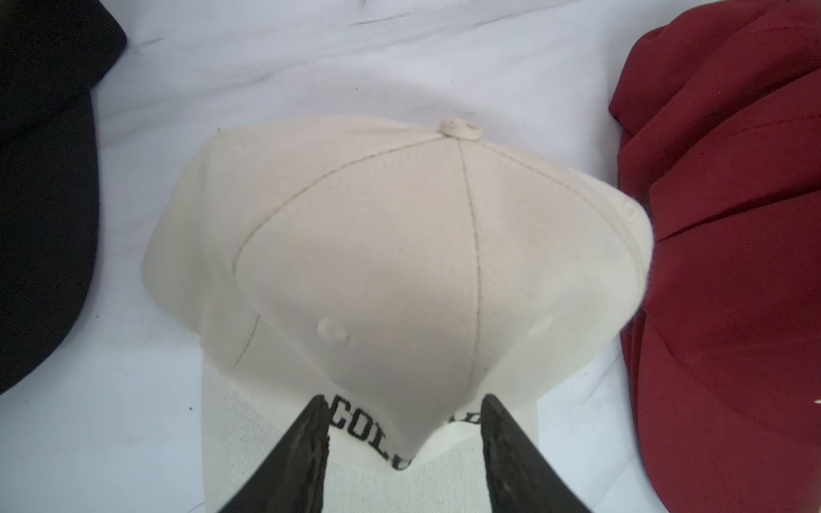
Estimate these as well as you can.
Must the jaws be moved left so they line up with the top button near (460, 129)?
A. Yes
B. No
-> B
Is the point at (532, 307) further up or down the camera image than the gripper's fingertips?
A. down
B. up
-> B
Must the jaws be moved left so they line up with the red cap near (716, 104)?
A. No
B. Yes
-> A
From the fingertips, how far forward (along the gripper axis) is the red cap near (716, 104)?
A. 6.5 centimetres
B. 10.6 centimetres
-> B
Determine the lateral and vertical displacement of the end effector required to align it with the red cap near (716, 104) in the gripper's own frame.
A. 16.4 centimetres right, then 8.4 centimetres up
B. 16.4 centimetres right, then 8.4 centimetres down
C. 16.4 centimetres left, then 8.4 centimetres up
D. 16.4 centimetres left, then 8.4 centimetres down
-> A
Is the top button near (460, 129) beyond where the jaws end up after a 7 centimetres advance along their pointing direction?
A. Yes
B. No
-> B
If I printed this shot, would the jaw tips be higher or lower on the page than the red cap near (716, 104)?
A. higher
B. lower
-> B
